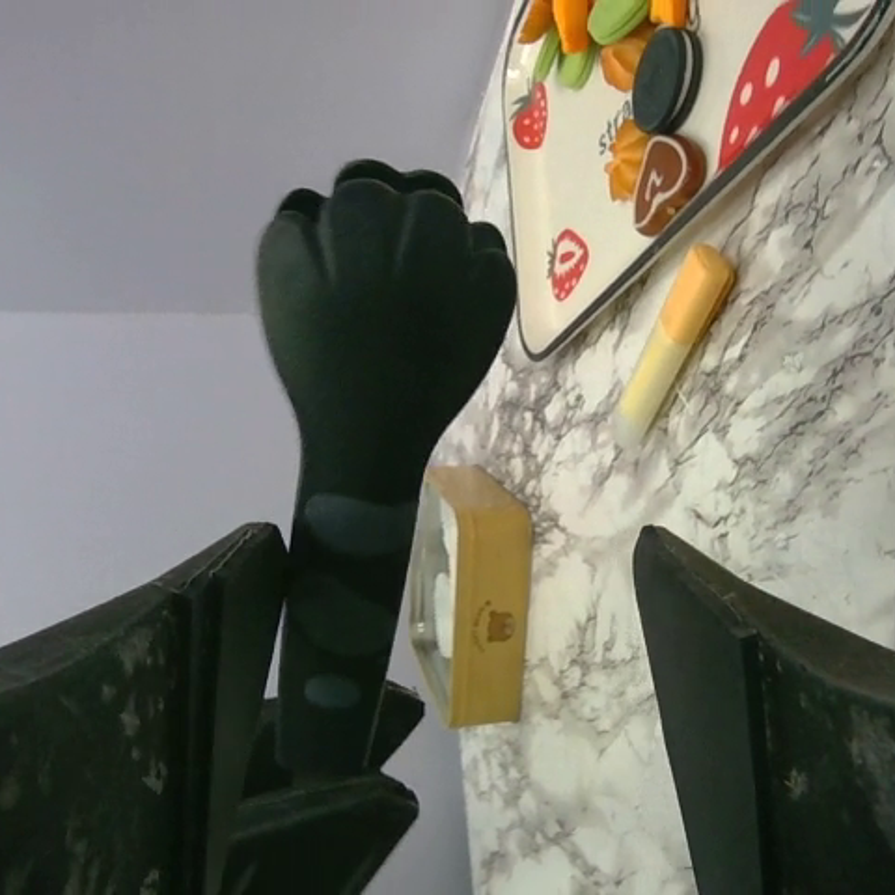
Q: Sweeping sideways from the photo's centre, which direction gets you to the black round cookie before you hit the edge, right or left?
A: right
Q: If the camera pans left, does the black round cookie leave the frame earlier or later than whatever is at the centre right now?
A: earlier
